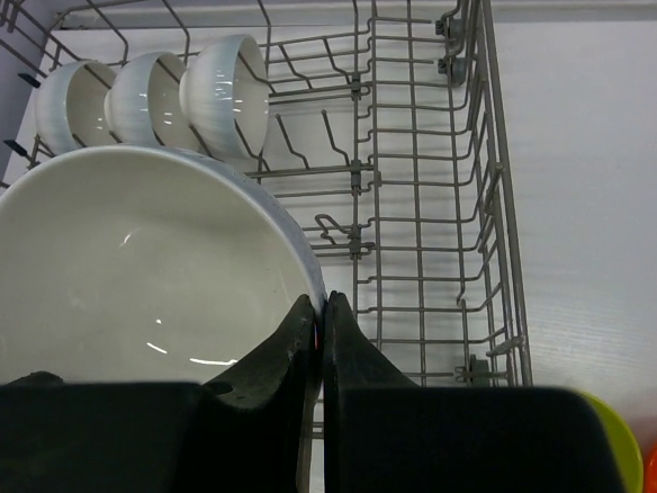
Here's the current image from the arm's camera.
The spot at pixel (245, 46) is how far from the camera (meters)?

It's 0.428 meters away.

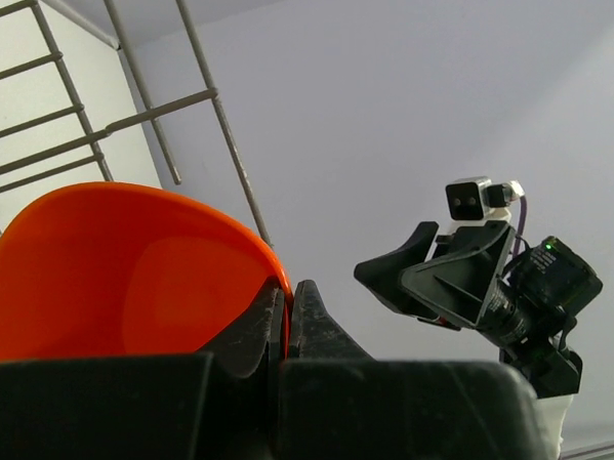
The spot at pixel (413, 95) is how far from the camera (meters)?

It's 0.760 meters away.

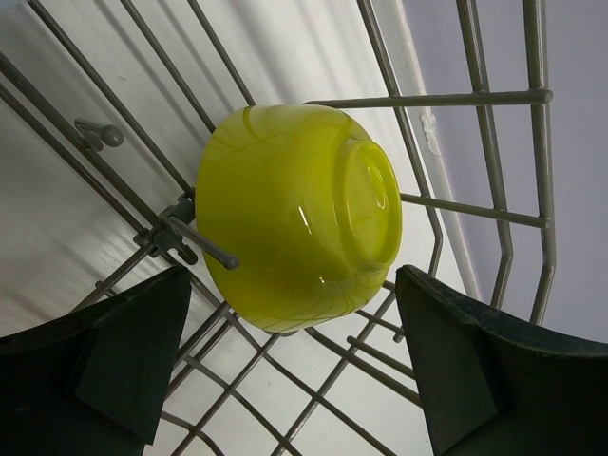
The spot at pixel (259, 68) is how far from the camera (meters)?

It's 0.219 meters away.

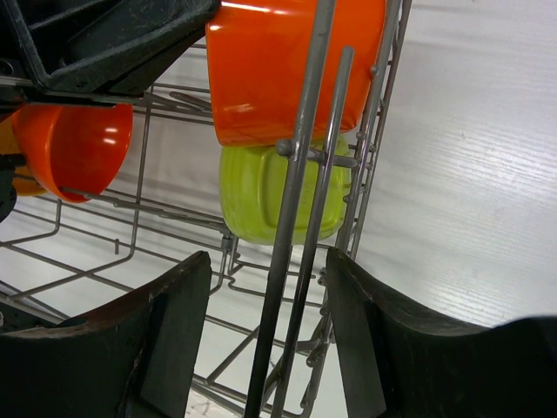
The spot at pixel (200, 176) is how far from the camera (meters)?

It's 0.359 meters away.

